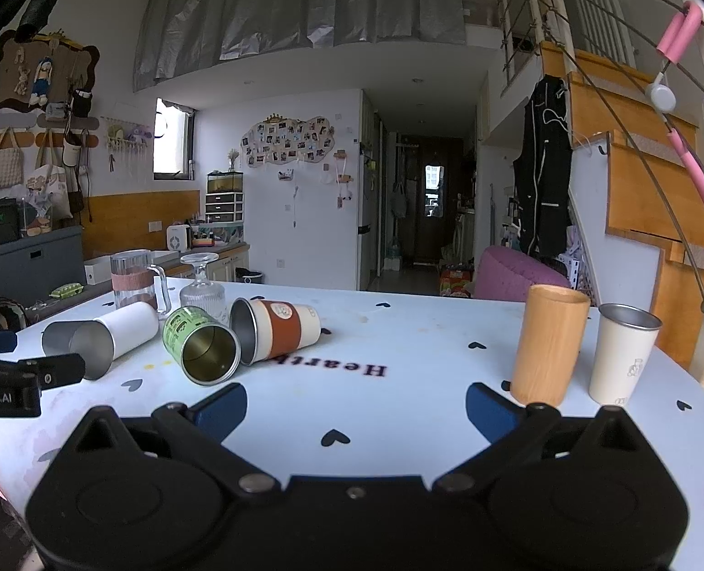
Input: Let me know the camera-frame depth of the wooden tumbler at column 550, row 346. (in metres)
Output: 0.269 metres
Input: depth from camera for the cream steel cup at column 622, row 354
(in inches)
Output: 9.8 inches
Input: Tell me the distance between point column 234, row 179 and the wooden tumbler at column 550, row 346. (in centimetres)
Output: 304.1 centimetres
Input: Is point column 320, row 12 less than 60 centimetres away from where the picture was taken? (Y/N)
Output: N
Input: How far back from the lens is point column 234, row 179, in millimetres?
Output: 2849 millimetres
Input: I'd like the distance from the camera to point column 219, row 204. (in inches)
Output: 113.0 inches
